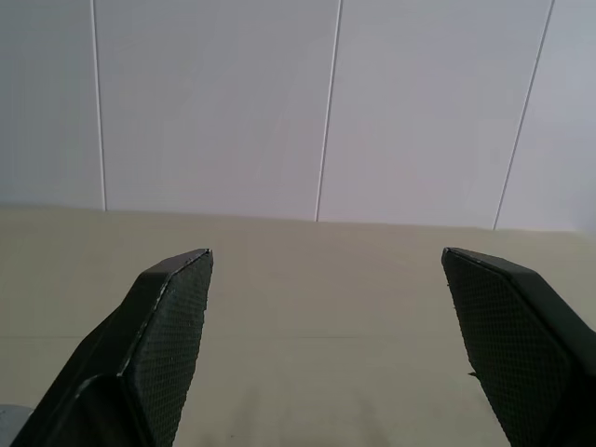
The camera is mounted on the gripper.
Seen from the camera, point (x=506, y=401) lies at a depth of 7.3 cm.
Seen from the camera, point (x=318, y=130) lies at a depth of 64.8 cm.
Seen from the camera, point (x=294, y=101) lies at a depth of 62.9 cm.
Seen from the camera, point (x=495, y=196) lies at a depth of 73.3 cm.
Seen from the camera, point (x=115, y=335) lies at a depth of 6.3 cm.
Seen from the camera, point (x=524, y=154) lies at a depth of 71.1 cm.
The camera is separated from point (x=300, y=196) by 68.2 cm.
